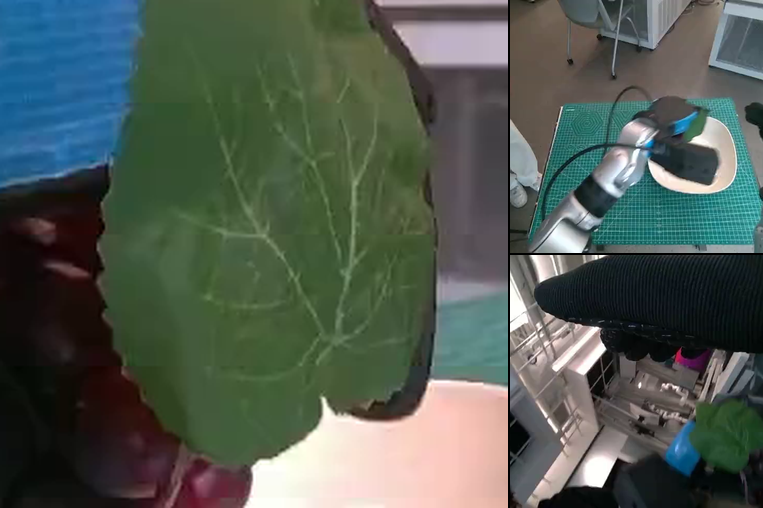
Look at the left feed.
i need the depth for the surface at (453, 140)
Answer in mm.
The surface at (453, 140) sits about 1641 millimetres away.
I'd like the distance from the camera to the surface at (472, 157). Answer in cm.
Around 165.2 centimetres.
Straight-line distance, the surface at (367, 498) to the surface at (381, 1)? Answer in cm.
Somewhere around 102.9 centimetres.
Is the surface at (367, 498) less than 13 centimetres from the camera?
No
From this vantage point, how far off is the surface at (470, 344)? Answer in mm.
Somewhere near 428 millimetres.
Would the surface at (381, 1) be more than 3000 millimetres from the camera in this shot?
No
